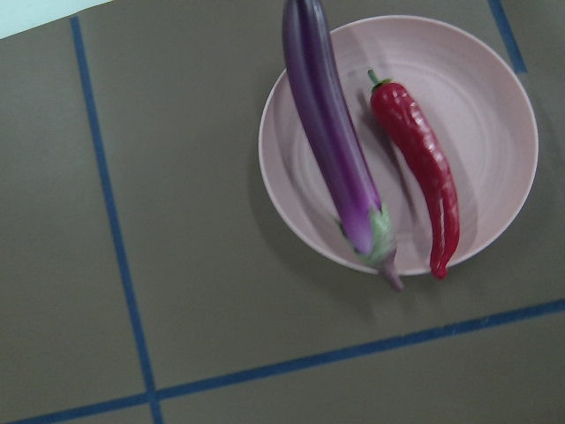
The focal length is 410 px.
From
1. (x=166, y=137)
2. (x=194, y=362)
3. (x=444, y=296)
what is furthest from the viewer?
(x=166, y=137)

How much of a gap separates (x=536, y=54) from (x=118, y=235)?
0.42m

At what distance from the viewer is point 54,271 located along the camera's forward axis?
407 mm

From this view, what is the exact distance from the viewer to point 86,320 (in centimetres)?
39.7

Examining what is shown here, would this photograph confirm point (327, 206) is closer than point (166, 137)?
Yes

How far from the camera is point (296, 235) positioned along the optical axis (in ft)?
1.24

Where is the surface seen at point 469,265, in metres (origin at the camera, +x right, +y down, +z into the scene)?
(0.161, 0.044, 0.355)

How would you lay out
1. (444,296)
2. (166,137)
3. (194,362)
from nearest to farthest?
(444,296)
(194,362)
(166,137)

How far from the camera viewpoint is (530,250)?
349 millimetres

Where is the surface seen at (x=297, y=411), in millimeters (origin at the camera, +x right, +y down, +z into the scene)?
(12, 174, 362)

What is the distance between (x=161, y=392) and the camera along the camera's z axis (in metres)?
0.38

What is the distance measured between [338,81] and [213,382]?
28.5 cm

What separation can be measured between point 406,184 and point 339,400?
19.8 centimetres

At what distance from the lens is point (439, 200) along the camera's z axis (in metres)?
0.34

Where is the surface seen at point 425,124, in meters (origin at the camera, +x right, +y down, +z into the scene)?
(0.122, -0.076, 0.349)

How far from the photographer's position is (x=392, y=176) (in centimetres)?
36.6

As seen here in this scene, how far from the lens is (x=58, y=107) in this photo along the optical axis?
0.43 meters

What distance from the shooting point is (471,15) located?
1.244 feet

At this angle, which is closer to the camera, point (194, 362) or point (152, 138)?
point (194, 362)

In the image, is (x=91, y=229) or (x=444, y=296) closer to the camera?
(x=444, y=296)

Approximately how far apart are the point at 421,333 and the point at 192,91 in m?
0.31

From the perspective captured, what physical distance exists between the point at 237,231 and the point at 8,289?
0.24 metres

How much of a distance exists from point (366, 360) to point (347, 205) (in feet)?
0.46
